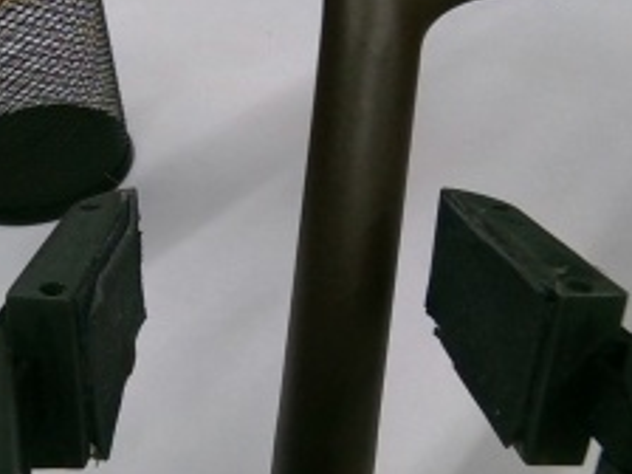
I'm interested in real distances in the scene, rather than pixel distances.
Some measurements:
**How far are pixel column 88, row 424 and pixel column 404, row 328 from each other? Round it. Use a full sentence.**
A string stretched from pixel column 88, row 424 to pixel column 404, row 328 would measure 6 inches.

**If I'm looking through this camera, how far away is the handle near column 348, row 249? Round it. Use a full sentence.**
The handle near column 348, row 249 appears at a camera distance of 4 inches.

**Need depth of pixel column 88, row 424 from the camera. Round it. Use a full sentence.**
The estimated depth of pixel column 88, row 424 from the camera is 3 inches.

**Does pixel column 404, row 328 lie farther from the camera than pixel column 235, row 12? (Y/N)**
N.

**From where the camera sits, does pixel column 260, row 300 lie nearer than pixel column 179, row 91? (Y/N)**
Y.

